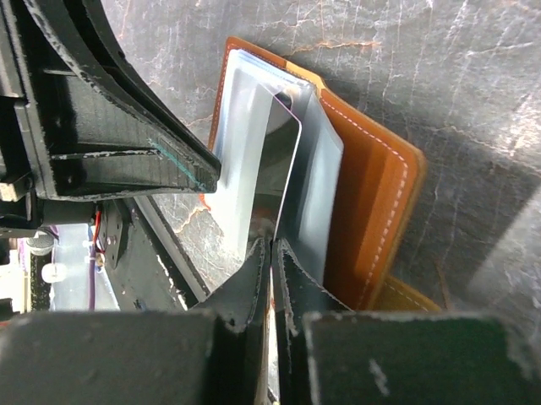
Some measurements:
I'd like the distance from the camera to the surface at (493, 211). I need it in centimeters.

It's about 10.6 centimeters away.

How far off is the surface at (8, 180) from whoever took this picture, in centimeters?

Estimated at 16.8 centimeters.

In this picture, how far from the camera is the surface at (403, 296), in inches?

About 5.0 inches.

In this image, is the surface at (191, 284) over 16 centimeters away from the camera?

Yes.

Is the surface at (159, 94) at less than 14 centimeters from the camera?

No.

